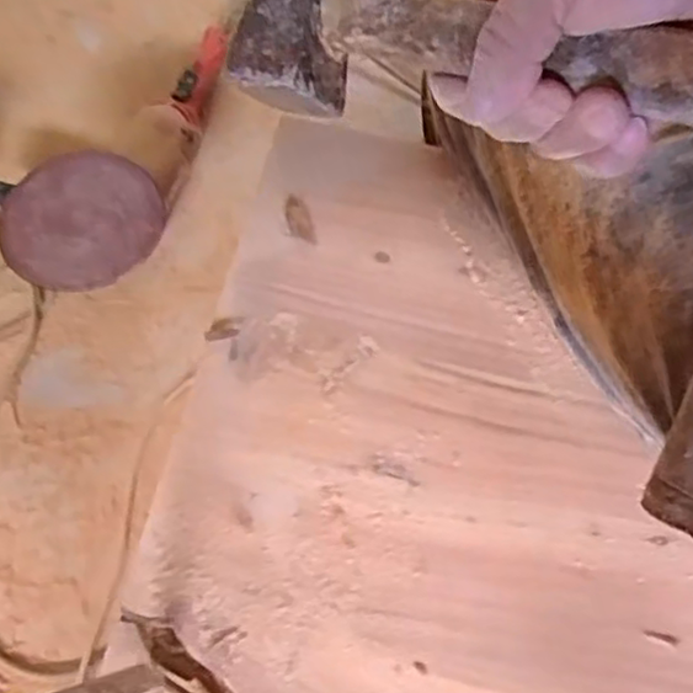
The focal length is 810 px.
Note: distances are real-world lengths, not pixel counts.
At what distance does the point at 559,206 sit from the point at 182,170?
2.554 feet

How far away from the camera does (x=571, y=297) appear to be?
426mm

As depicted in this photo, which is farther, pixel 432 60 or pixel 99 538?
pixel 99 538

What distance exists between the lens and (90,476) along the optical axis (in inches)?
38.95

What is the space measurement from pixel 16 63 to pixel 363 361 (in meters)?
0.979

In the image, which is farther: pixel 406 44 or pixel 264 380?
pixel 264 380

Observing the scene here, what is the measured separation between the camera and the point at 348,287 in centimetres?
50.0

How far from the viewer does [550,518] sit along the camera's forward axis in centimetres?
44.5

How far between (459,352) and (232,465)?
0.479 ft

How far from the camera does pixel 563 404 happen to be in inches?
18.39

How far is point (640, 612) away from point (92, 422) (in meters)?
0.738

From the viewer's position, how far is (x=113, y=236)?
0.941 m

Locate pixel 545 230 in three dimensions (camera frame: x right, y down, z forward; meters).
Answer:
(0.110, -0.064, 0.434)

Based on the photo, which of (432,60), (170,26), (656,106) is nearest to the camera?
(656,106)

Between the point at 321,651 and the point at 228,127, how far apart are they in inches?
32.29

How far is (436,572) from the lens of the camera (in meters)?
0.442

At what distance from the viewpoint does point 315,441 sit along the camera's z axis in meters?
0.469

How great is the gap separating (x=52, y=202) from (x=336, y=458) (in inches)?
25.05

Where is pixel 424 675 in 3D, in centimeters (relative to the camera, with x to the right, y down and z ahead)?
(4.2, 17.1, 42.6)

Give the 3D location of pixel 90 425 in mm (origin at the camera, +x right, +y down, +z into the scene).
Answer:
(-299, 92, 1005)

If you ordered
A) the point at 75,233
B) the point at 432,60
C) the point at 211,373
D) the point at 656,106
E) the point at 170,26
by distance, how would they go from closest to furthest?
1. the point at 656,106
2. the point at 432,60
3. the point at 211,373
4. the point at 75,233
5. the point at 170,26

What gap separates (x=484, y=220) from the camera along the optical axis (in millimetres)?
512

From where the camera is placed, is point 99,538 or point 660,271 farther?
point 99,538
